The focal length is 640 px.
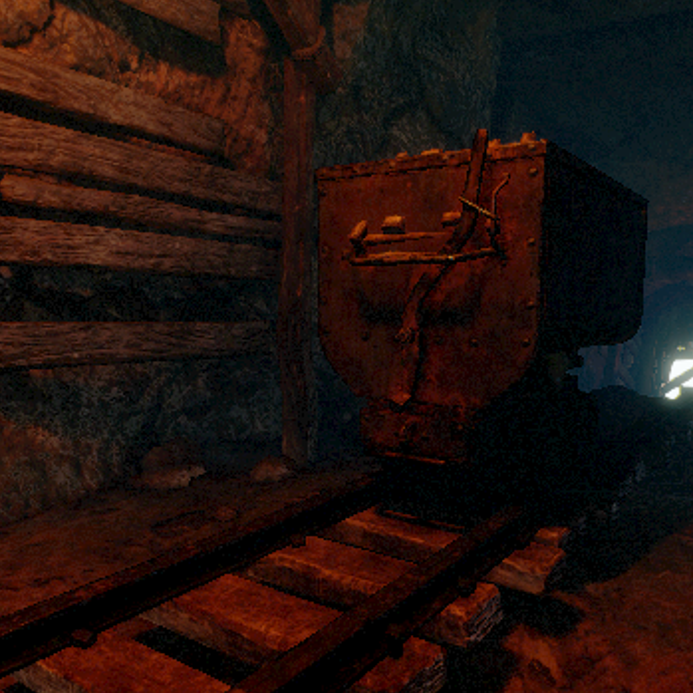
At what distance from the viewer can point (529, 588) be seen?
212 centimetres

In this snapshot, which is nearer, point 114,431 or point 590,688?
point 590,688

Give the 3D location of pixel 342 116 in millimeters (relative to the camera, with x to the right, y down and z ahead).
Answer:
(0, -1996, 5669)

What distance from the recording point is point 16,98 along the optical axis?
3.42 meters

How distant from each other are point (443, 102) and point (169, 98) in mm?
3379

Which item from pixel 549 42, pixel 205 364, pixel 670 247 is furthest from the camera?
pixel 670 247

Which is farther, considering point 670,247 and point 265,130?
point 670,247

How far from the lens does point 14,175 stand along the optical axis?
136 inches

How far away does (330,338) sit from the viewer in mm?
2724

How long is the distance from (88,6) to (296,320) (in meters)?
2.20

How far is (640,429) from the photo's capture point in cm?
387

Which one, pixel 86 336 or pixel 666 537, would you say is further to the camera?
pixel 86 336

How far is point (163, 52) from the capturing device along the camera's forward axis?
4369 mm

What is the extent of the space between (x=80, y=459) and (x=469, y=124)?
549 centimetres

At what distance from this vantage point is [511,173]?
2176mm

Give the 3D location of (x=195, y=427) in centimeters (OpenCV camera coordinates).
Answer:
(-117, 66, 522)

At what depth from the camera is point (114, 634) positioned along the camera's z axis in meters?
1.77

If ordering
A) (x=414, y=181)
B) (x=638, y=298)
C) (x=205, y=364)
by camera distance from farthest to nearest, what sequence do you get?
(x=205, y=364)
(x=638, y=298)
(x=414, y=181)

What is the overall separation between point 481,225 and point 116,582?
1638 mm

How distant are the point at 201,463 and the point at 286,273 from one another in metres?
1.46

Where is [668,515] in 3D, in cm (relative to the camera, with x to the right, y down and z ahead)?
(176, 92, 325)

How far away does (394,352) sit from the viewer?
99.4 inches

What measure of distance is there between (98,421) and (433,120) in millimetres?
4623
